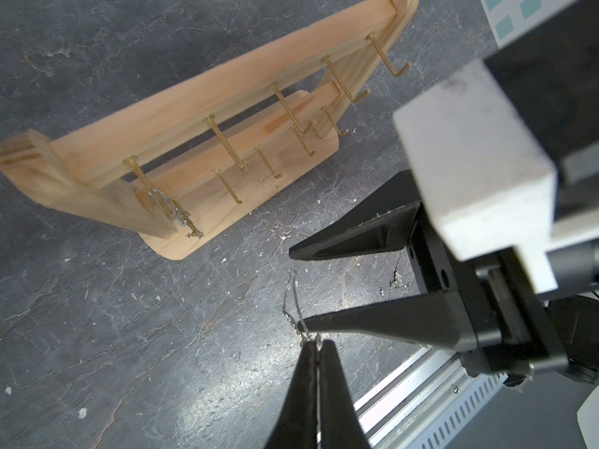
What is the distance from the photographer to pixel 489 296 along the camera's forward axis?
0.10 metres

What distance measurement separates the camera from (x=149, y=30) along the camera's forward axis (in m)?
0.29

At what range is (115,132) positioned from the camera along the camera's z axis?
4.31 inches

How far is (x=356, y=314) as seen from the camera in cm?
12.3

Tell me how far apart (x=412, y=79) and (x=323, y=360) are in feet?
1.44

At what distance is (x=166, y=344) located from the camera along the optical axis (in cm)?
26.7

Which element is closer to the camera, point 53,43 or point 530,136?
point 530,136

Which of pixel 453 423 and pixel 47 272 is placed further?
pixel 453 423

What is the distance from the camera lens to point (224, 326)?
0.28 metres

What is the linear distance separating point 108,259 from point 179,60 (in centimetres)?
21.8

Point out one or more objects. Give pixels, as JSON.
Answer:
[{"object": "loose chain", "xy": [291, 299]}]

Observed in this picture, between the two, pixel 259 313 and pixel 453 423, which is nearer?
pixel 259 313

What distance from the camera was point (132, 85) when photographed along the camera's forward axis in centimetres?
28.1

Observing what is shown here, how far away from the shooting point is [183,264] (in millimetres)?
278

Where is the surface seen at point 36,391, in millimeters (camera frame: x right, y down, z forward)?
(-227, 136, 240)

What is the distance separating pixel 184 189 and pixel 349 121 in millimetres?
246

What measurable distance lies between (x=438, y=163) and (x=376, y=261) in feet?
0.97

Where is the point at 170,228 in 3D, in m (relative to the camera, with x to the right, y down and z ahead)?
(-0.121, 0.003, 0.247)
